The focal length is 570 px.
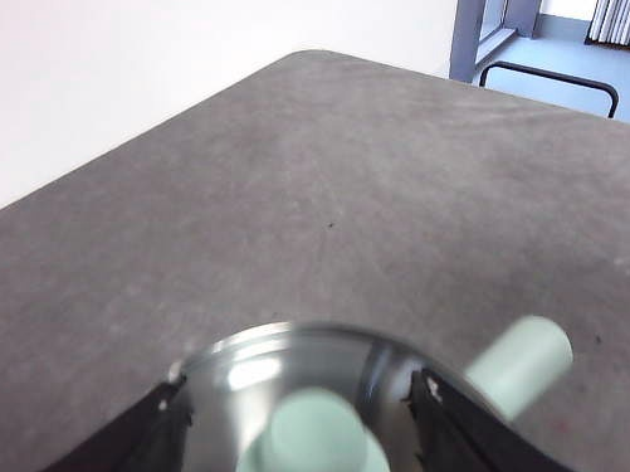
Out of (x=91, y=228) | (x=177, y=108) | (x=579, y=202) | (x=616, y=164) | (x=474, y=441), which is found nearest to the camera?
(x=474, y=441)

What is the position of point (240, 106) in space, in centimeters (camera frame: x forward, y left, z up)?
(76.0, 9.8, 17.2)

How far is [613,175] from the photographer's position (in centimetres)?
62.5

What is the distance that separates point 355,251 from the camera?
0.527 metres

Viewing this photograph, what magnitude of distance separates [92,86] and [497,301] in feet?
1.540

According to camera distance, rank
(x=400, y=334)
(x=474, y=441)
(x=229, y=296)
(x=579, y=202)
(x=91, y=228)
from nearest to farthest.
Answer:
(x=474, y=441), (x=400, y=334), (x=229, y=296), (x=91, y=228), (x=579, y=202)

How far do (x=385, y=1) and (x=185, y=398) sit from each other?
43.09 inches

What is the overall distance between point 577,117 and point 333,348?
604 mm

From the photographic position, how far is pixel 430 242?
0.537 m

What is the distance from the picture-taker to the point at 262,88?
80.3 cm

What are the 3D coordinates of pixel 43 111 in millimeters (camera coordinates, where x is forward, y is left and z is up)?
(581, 276, 127)

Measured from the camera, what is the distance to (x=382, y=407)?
252mm

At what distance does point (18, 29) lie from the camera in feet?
1.745

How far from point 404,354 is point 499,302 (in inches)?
9.98

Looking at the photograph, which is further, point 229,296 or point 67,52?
point 67,52

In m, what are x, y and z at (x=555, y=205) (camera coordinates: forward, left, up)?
(0.582, -0.240, 0.030)

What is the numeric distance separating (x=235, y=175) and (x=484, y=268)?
282 millimetres

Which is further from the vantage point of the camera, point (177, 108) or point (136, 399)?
point (177, 108)

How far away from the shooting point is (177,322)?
1.491ft

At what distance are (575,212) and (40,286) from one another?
504mm

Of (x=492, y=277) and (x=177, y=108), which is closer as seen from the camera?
(x=492, y=277)

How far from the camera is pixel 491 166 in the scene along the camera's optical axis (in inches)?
25.27

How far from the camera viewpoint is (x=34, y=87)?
564mm
